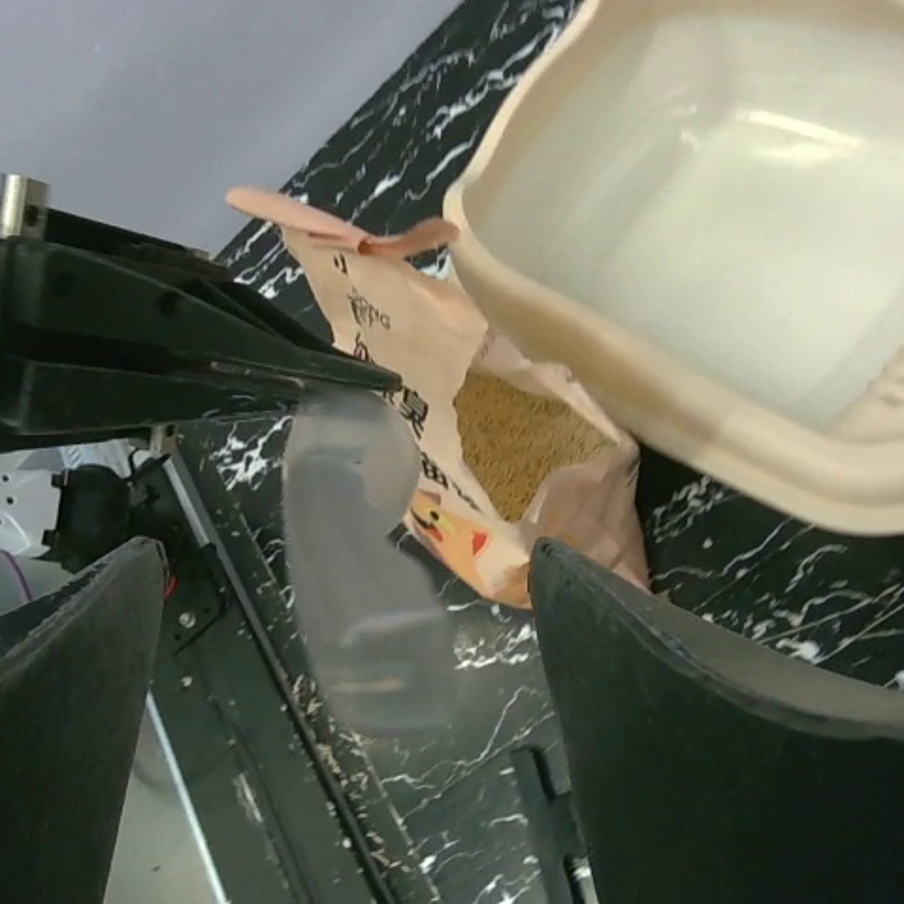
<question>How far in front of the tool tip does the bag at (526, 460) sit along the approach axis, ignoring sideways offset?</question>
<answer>160 mm</answer>
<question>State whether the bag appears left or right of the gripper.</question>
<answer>right</answer>
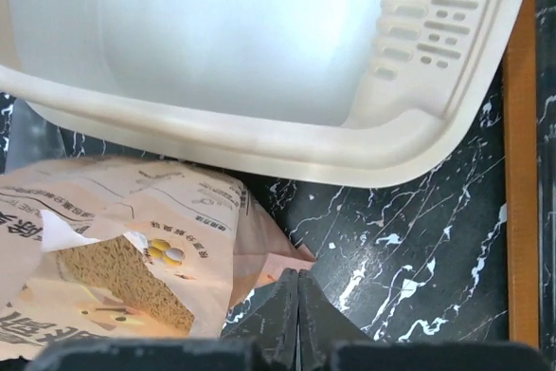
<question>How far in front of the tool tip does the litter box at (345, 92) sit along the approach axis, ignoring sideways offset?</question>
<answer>211 mm</answer>
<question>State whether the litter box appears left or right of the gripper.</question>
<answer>right</answer>
